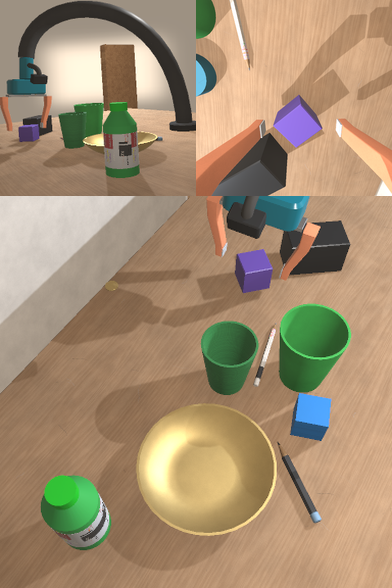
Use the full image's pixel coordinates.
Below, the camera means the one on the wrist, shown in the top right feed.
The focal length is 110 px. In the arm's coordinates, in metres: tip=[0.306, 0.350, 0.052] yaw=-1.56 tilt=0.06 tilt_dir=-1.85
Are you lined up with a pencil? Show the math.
Pencil: pixel (240, 32)
Where the gripper would land: (299, 114)
Error right in the picture ~ -0.071 m
Error up in the picture ~ 0.114 m
Picture right, in the arm's axes = (cos(yaw), sin(yaw)) = (cos(-1.56), sin(-1.56)) = (0.011, -1.000)
Picture up, in the arm's axes = (-sin(yaw), cos(yaw)) = (1.000, 0.011)
Move = error right * picture right + error up * picture up = -0.071 * (0.011, -1.000) + 0.114 * (1.000, 0.011) = (0.113, 0.072) m
New position = tip + move = (0.306, 0.350) + (0.113, 0.072) = (0.419, 0.422) m
Distance to move = sqrt(0.113**2 + 0.072**2) = 0.134 m
Lined up (within 0.02 m)? 0.134 >= 0.02, so no
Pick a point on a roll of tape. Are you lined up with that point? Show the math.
Roll of tape: pixel (200, 70)
Where the gripper would land: (299, 114)
Error right in the picture ~ -0.118 m
Error up in the picture ~ 0.069 m
Picture right, in the arm's axes = (cos(yaw), sin(yaw)) = (cos(-1.56), sin(-1.56)) = (0.011, -1.000)
Picture up, in the arm's axes = (-sin(yaw), cos(yaw)) = (1.000, 0.011)
Move = error right * picture right + error up * picture up = -0.118 * (0.011, -1.000) + 0.069 * (1.000, 0.011) = (0.068, 0.119) m
New position = tip + move = (0.306, 0.350) + (0.068, 0.119) = (0.374, 0.469) m
Distance to move = sqrt(0.068**2 + 0.119**2) = 0.137 m
Lined up (within 0.02 m)? 0.137 >= 0.02, so no
